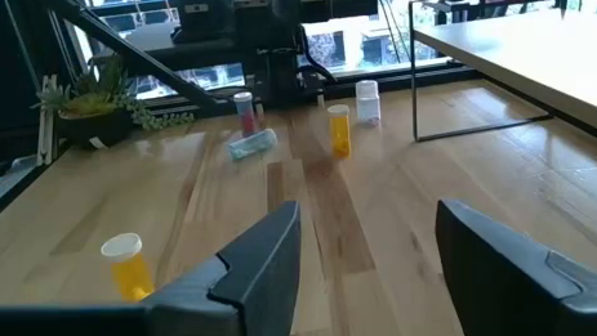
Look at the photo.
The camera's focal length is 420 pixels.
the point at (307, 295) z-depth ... 0.325m.
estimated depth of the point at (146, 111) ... 0.688m.
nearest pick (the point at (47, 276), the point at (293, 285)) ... The point at (293, 285).
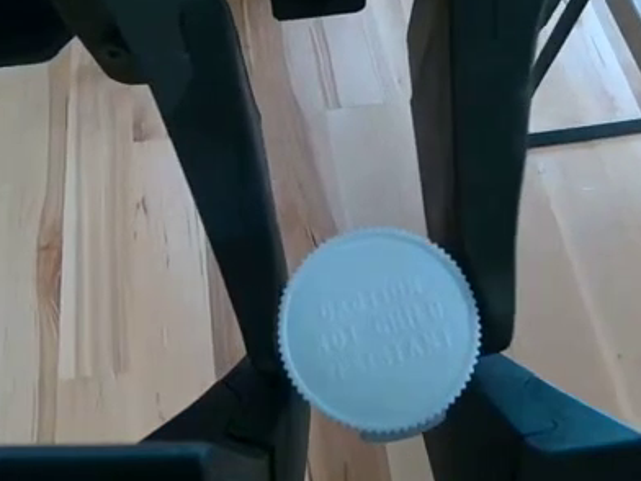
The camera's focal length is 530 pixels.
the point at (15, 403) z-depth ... 0.285m.
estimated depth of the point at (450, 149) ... 0.079m.
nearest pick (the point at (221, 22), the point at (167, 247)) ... The point at (221, 22).
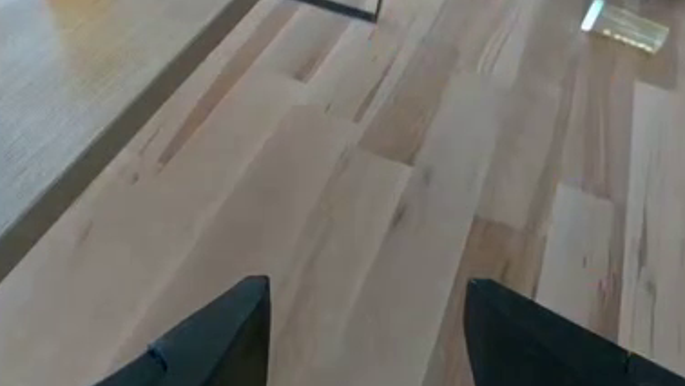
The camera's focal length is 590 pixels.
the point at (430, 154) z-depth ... 0.386m.
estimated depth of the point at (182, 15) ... 0.200m.
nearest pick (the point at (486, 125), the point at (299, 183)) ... The point at (299, 183).
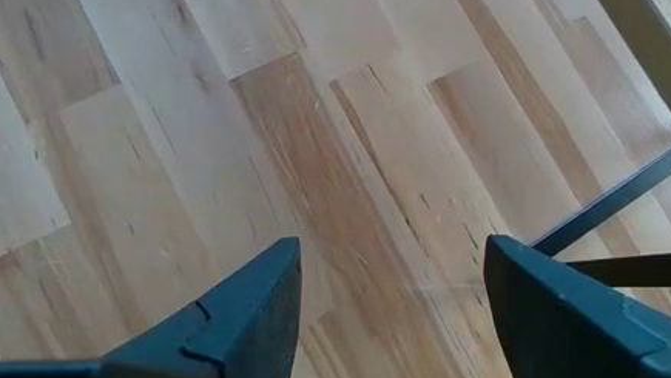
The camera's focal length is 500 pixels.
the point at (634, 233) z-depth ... 0.263m.
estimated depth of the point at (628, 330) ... 0.064m.
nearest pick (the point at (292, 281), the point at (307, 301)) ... The point at (292, 281).
